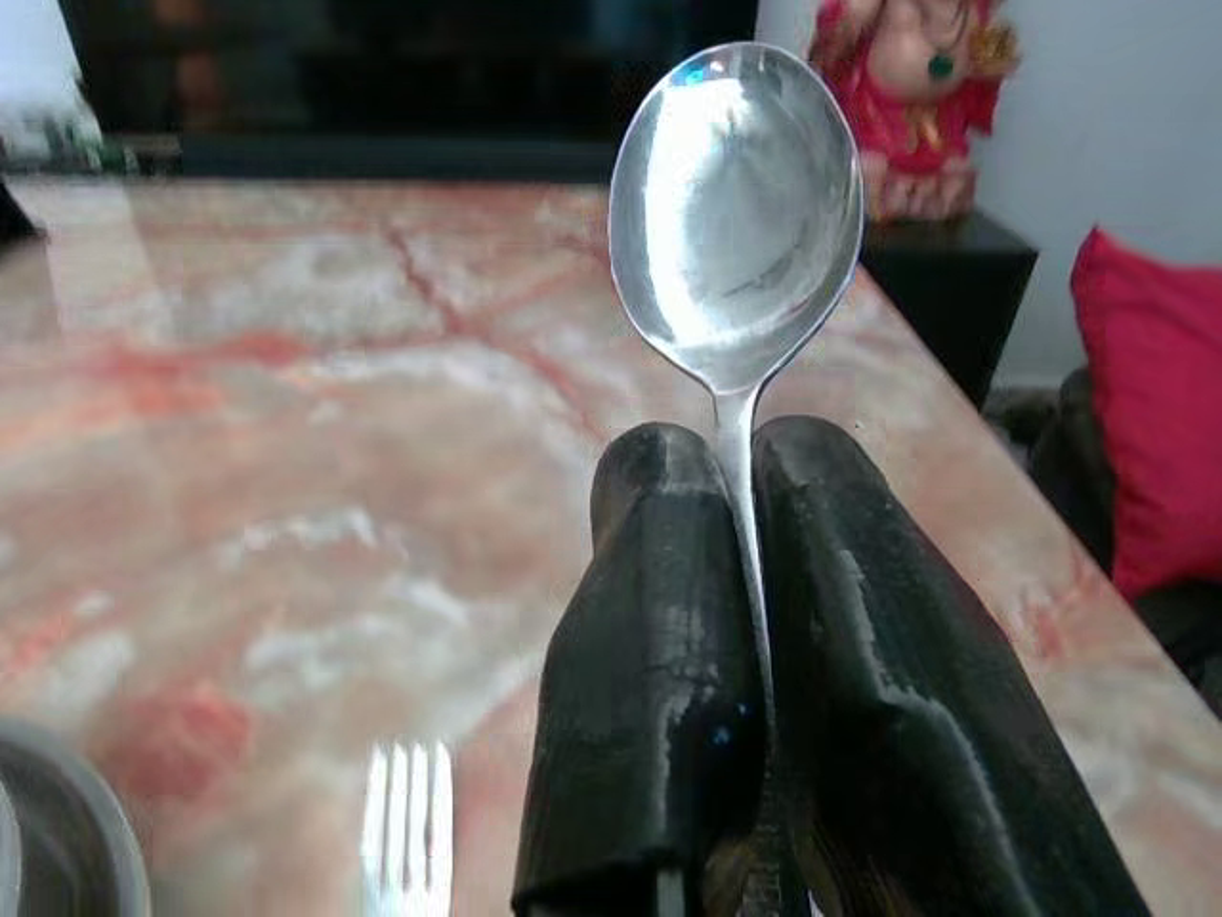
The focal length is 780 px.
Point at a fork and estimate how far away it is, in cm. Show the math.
Pixel: (409, 791)
Edge pixels: (363, 829), (451, 829)
Apparent size = 451 − 363 = 88 px
Physical size ≈ 2.5 cm
Depth = focal length × physical size ÷ apparent size = 780 × 2.5 ÷ 88 = 22.2 cm
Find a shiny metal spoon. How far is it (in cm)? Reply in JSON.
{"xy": [736, 182], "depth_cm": 12.2}
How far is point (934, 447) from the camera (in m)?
0.391
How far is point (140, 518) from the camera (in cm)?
32.7
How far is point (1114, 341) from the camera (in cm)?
83.7
